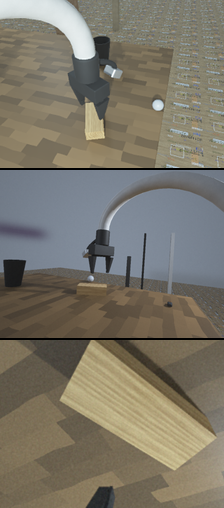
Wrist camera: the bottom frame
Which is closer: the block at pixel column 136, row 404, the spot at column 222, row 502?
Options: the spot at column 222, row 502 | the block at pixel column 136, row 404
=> the block at pixel column 136, row 404
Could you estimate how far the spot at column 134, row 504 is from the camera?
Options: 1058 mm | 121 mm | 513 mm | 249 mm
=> 249 mm
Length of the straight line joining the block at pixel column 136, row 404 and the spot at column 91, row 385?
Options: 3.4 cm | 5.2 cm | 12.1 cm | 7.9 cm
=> 3.4 cm
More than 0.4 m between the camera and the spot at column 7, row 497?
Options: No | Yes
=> No
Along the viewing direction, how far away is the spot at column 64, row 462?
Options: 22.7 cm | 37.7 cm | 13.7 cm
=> 22.7 cm
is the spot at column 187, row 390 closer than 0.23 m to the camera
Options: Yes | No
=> Yes
